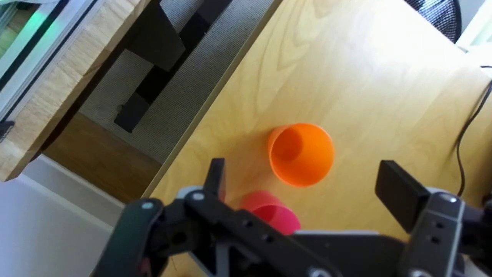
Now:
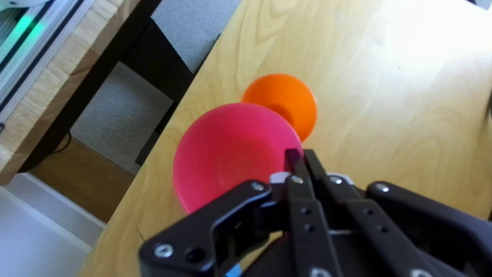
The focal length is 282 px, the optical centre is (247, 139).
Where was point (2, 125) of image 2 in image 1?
[12, 123]
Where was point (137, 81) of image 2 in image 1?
hidden
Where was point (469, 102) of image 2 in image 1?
[442, 138]
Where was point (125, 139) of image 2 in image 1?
[100, 94]
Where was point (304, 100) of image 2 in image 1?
[321, 140]
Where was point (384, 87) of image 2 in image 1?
[380, 120]
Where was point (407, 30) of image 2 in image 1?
[408, 71]
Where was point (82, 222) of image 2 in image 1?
[57, 176]
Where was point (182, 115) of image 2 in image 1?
[203, 132]
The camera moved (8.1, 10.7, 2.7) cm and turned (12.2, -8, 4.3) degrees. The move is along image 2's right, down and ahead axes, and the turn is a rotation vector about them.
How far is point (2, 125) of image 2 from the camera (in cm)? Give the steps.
Match in image 1: (12, 123)
Lens distortion: small
Without the rotation = (12, 123) rotated by (-12.2, 8, -4.3) degrees = (71, 197)
Shift in y = 197 − 125 = 72 px
Pixels from centre = 197 − 139 = 58 px
Depth = (focal length × move down − pixels from centre × move ahead) / shift = (282 × 10.7 − 58 × 2.7) / 72 = (3017.4 − 156.6) / 72 = 2860.8 / 72 = 39.7 cm
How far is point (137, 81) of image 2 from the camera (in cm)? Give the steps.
Match in image 1: hidden, so can't triangulate
Estimated depth ≈ 117.9 cm
